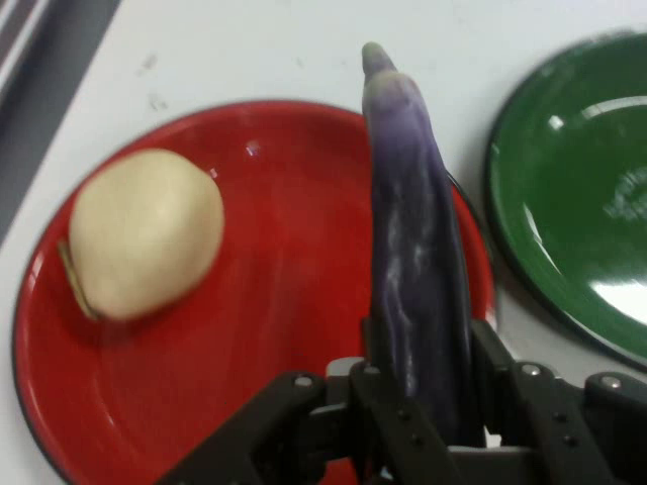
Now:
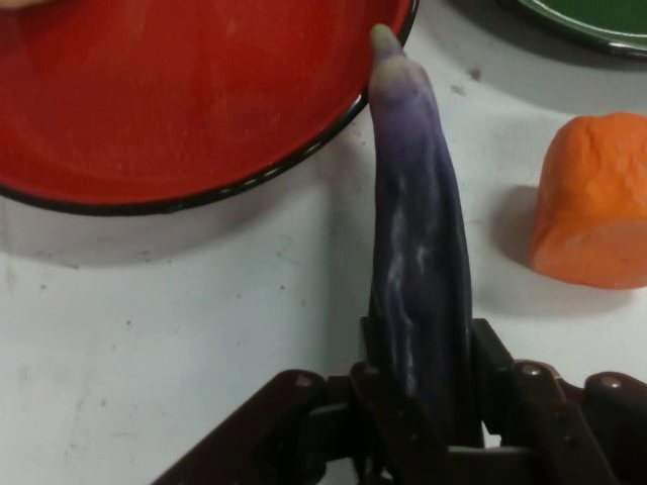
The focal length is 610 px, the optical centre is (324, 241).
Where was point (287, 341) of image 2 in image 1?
out of view
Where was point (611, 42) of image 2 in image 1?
out of view
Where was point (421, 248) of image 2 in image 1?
moved
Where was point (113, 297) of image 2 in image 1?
out of view
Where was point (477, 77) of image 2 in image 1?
hidden
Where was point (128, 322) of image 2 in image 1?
out of view
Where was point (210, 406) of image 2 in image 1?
out of view
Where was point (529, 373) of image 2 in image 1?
on the gripper
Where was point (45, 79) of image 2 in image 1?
[162, 383]
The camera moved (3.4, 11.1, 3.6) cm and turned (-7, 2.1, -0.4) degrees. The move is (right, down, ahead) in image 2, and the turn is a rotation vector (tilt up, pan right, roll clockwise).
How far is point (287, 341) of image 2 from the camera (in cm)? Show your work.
In image 1: out of view, so can't triangulate
Depth by eye ≈ 24.6 cm
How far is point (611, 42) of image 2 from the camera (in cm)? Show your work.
In image 1: out of view, so can't triangulate
Depth by eye ≈ 25.8 cm
